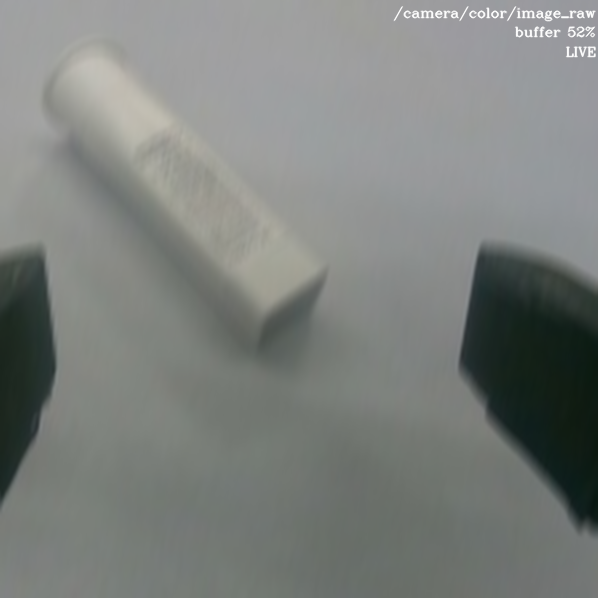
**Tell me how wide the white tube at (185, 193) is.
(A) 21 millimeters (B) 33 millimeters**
(A)

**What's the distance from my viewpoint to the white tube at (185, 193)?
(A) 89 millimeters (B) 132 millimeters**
(B)

